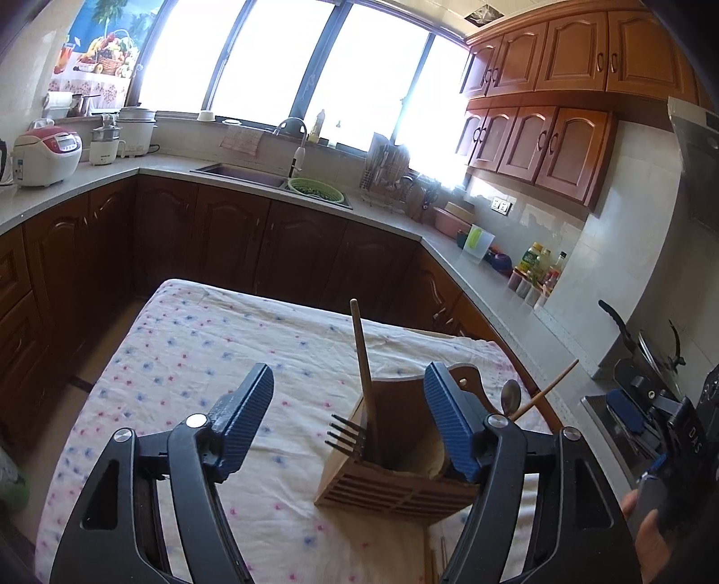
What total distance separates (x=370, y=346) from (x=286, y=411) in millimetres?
216

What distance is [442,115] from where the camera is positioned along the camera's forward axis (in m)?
1.61

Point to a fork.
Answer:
(346, 436)

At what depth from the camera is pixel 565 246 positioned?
3.176 ft

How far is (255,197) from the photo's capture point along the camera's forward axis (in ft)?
3.65

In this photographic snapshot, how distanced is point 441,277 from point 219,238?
99.4 centimetres

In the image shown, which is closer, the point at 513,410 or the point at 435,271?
the point at 513,410

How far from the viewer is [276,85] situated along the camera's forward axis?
4.675ft

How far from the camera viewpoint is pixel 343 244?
127.0 cm

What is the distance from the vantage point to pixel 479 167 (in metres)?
1.31

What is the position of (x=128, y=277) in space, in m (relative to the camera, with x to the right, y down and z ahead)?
(-1.174, -0.095, 1.159)

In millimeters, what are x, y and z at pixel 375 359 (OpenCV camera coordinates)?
(52, 110, 468)

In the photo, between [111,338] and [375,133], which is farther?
[375,133]

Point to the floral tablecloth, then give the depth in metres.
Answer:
[189,351], 0.342 metres

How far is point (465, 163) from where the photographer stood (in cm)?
145.0

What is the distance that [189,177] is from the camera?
40.09 inches

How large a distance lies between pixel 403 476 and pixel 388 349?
1.086 feet

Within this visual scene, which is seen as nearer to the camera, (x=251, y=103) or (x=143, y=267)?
(x=143, y=267)

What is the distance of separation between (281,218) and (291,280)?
0.31 meters
